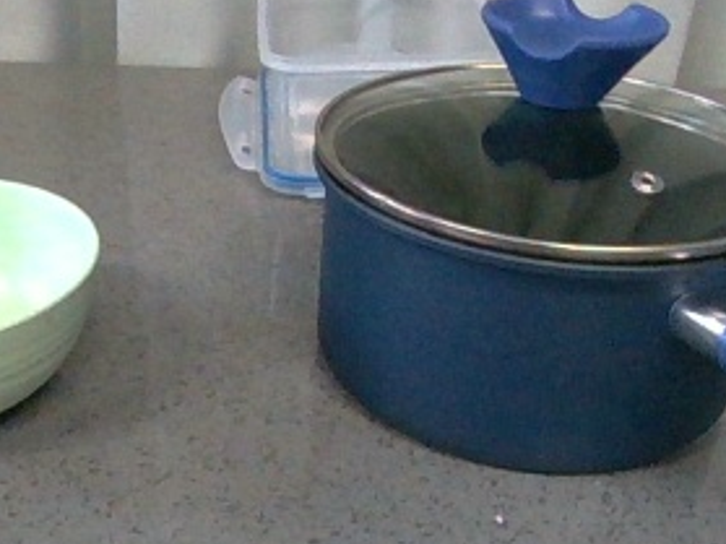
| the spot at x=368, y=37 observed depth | 711 millimetres |
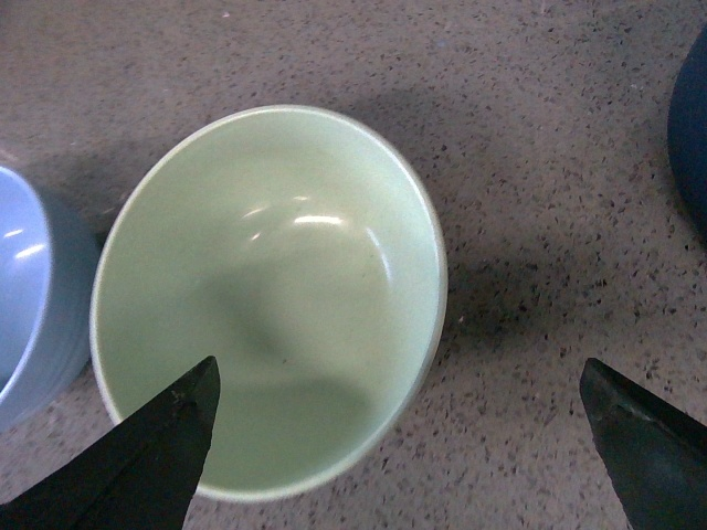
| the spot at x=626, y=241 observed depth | 159 millimetres |
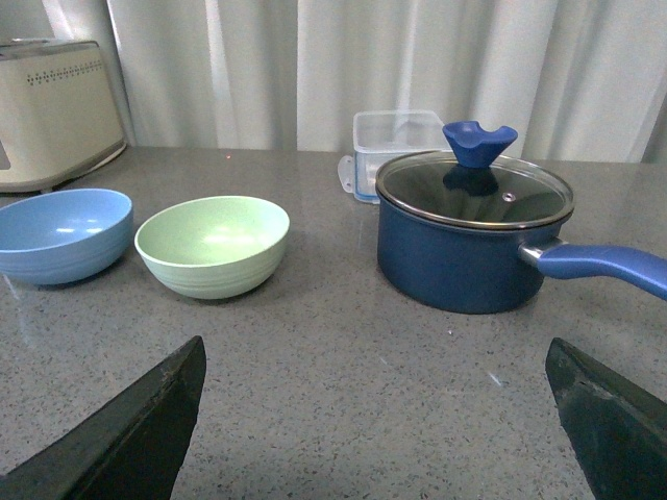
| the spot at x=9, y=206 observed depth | 399 millimetres |
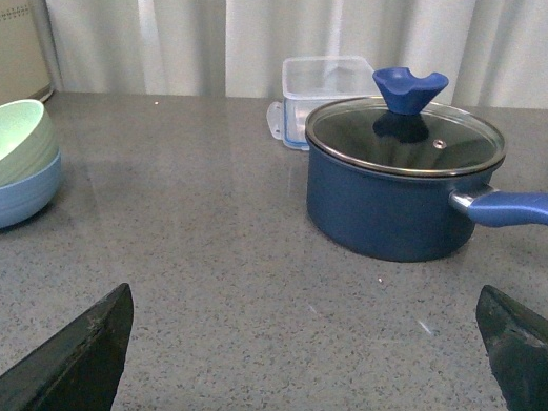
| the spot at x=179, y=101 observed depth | 694 millimetres |
